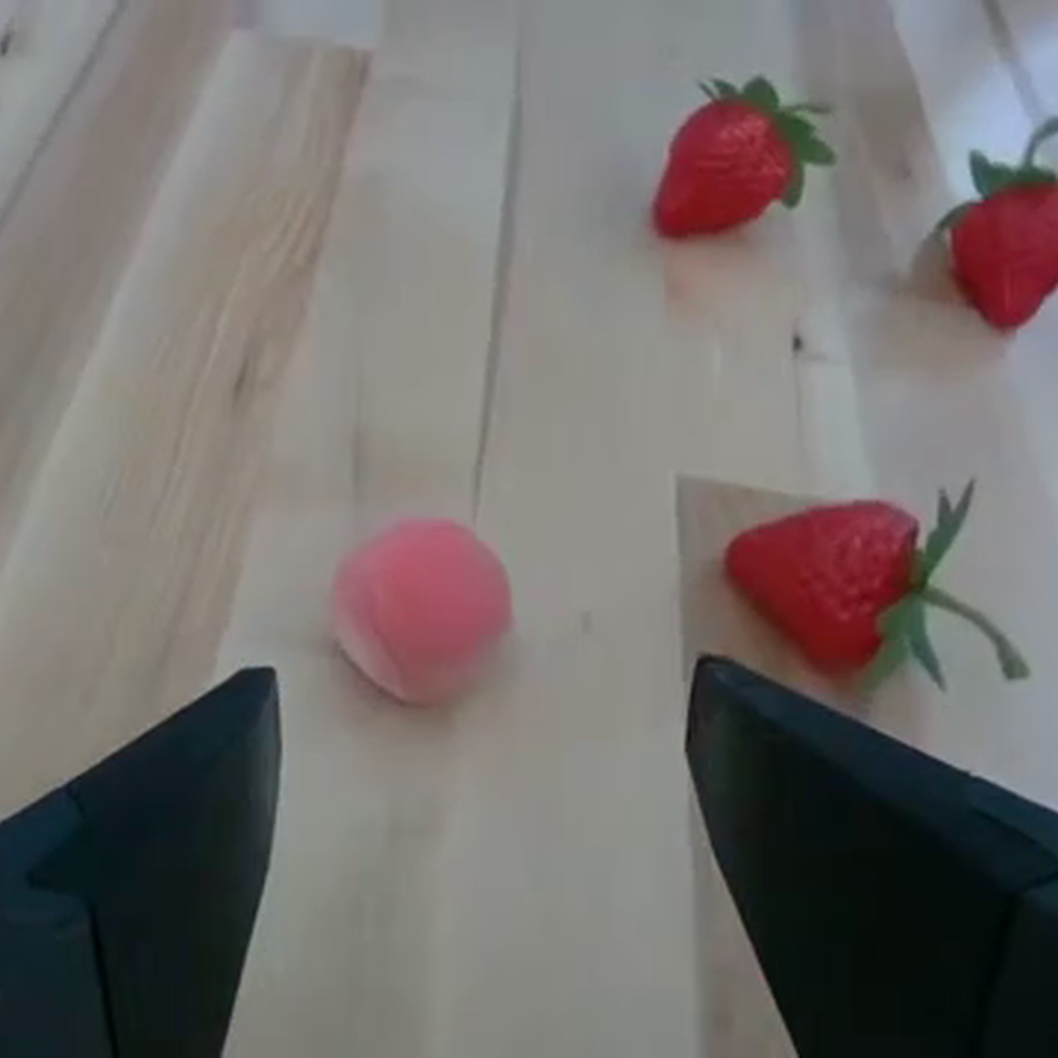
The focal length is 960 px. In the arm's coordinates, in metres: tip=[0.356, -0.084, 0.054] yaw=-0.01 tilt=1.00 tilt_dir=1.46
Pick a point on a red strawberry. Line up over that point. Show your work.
Red strawberry: pixel (1024, 233)
Going straight down, the gripper lands at: (400, 869)
Gap right in the picture ~ 0.152 m
Gap up in the picture ~ 0.152 m
Picture right, in the arm's axes = (cos(yaw), sin(yaw)) = (cos(-0.01), sin(-0.01)) = (1.000, -0.010)
Picture up, in the arm's axes = (-sin(yaw), cos(yaw)) = (0.010, 1.000)
Move = gap right * picture right + gap up * picture up = 0.152 * (1.000, -0.010) + 0.152 * (0.010, 1.000) = (0.154, 0.150) m
New position = tip + move = (0.356, -0.084) + (0.154, 0.150) = (0.510, 0.066) m
Distance to move = sqrt(0.154**2 + 0.150**2) = 0.215 m
Lined up already (within 0.02 m)? 0.215 >= 0.02, so no
